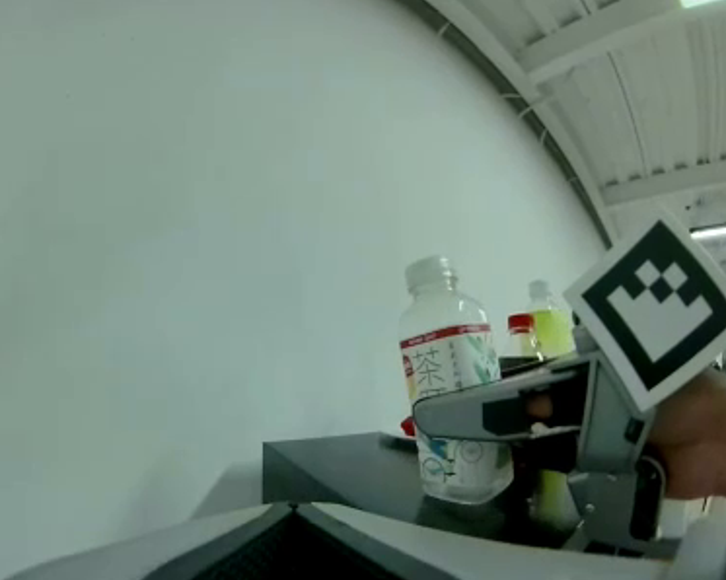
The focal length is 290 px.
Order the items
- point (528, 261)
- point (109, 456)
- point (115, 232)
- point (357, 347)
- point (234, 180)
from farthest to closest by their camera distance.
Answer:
point (528, 261)
point (357, 347)
point (234, 180)
point (115, 232)
point (109, 456)

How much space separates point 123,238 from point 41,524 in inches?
16.21

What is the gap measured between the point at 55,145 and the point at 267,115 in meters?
0.376

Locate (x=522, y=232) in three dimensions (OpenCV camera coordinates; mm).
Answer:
(688, -263, 1280)

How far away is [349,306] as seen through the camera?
55.4cm

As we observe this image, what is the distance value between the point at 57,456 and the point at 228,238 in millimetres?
397

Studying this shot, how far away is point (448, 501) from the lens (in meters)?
0.170

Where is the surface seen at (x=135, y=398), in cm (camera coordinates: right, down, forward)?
(-29.0, 12.9, 28.6)

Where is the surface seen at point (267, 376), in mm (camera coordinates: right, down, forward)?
(-144, 130, 417)

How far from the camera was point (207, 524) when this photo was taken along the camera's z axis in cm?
6.5

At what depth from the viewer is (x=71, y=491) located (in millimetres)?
192

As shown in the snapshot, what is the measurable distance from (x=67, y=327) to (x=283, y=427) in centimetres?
34.6

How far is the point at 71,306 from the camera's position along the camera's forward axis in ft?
0.855

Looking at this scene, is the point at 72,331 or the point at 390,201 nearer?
the point at 72,331

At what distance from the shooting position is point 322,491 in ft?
0.649

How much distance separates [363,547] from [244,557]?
0.035 metres

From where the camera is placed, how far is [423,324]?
213mm

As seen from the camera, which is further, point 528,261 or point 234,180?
point 528,261

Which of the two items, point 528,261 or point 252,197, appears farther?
point 528,261

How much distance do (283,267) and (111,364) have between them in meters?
0.301

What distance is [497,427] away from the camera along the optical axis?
15.5cm

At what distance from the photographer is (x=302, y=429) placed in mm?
433

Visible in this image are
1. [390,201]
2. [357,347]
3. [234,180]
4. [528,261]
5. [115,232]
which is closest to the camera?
[115,232]
